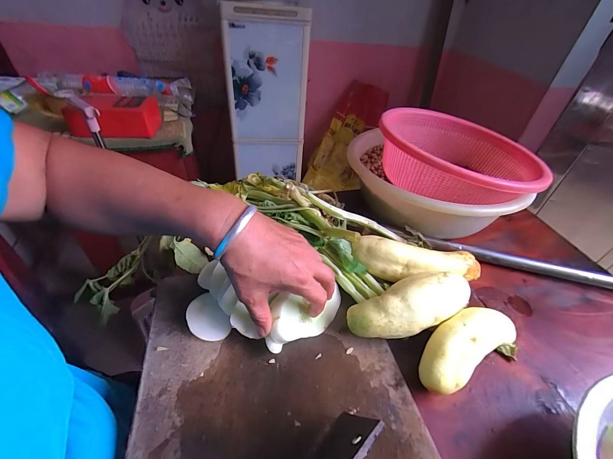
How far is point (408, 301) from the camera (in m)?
0.317
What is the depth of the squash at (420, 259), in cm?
41.7
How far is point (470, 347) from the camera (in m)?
0.310
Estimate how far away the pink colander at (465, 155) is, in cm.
51.9
